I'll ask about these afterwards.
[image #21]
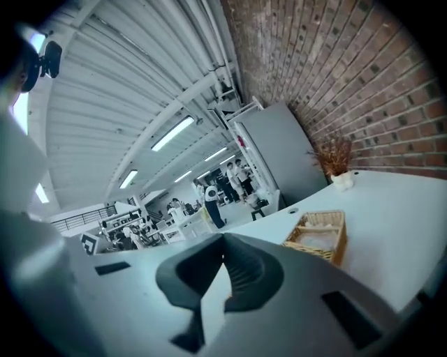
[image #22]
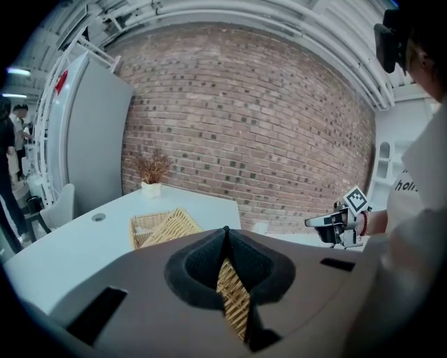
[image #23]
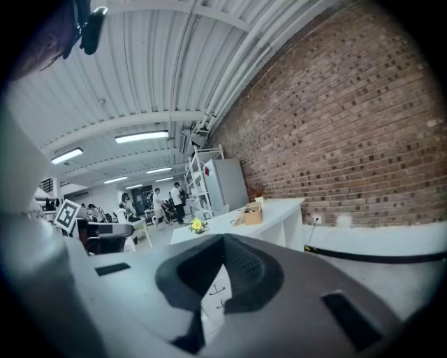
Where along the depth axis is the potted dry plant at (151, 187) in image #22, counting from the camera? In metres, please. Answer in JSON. {"value_m": 0.47}
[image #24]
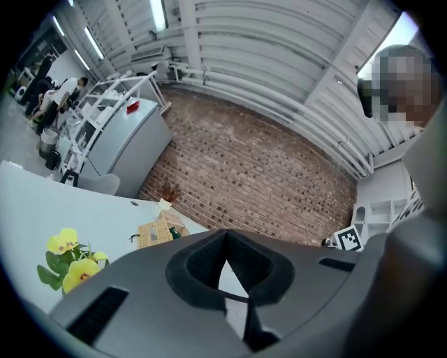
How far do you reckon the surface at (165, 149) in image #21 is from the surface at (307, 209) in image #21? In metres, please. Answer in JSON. {"value_m": 3.59}
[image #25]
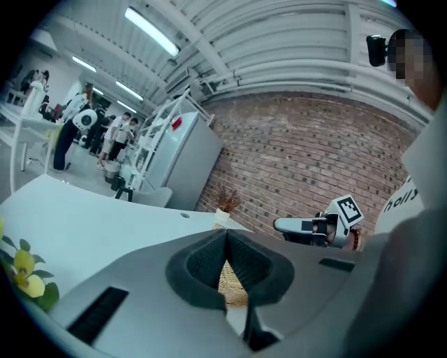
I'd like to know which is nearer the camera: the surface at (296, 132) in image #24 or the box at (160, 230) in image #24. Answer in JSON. {"value": "box at (160, 230) in image #24"}
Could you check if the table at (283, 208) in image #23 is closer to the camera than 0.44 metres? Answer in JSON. {"value": false}
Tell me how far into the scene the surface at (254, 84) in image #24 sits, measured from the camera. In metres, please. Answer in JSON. {"value_m": 1.10}
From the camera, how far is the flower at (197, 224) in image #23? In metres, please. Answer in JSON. {"value_m": 0.58}
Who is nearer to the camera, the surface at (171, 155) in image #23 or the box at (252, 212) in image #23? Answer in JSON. {"value": "box at (252, 212) in image #23"}
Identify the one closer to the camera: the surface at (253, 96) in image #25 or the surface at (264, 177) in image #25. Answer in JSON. {"value": "surface at (264, 177) in image #25"}
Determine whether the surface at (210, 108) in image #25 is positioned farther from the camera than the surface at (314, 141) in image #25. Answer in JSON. {"value": true}
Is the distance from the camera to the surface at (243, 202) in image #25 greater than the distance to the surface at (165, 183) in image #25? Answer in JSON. {"value": true}
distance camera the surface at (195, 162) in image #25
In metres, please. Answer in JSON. {"value_m": 1.08}
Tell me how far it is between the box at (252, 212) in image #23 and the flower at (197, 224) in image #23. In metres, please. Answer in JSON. {"value_m": 0.37}
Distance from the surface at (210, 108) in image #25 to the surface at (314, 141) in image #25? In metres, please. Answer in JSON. {"value_m": 1.89}
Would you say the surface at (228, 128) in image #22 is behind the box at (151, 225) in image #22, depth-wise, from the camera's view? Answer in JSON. {"value": true}
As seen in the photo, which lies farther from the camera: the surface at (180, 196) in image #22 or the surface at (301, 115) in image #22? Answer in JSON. {"value": "surface at (301, 115) in image #22"}
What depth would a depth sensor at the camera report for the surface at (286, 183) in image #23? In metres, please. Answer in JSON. {"value_m": 1.22}
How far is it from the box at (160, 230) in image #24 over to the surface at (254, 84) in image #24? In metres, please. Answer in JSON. {"value_m": 1.74}
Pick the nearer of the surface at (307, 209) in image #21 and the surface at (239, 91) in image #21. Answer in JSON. {"value": "surface at (307, 209) in image #21"}
